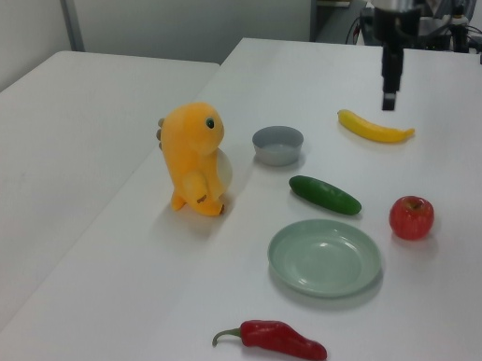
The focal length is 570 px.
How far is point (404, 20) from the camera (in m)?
0.91
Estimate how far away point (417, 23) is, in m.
0.93
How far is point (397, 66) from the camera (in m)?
0.92
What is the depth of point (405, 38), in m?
0.93
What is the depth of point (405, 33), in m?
0.93
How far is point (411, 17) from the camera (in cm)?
91.3
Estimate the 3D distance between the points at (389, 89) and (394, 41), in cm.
7.7
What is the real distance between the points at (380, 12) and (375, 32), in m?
0.03
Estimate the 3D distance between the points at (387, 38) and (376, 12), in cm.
4.8
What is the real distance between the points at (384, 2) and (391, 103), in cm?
16.8
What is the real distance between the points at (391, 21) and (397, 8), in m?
0.03
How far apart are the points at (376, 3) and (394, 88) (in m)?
0.14
